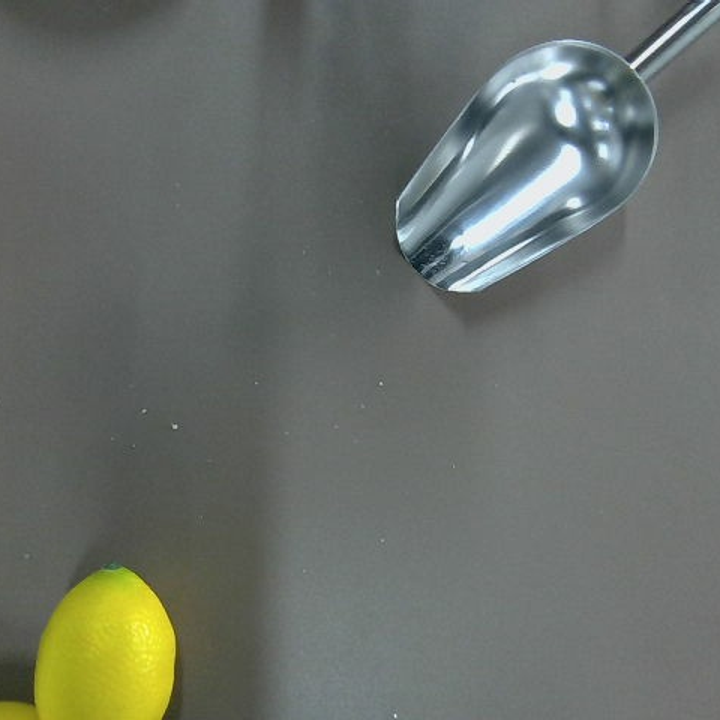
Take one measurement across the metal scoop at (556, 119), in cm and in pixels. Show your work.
Real size: about 9.5 cm
Edge pixels: (501, 69), (635, 189)
Size in the image = sqrt((635 - 501)^2 + (189 - 69)^2) = 180 px
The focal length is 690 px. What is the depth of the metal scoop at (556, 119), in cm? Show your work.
Distance = focal length * real size / size in the image = 690 * 9.5 / 180 = 36.4 cm
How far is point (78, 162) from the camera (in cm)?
40.1
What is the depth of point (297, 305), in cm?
39.4
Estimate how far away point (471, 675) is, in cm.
37.8
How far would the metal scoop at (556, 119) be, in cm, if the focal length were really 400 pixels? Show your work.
Distance = focal length * real size / size in the image = 400 * 9.5 / 180 = 21.1 cm
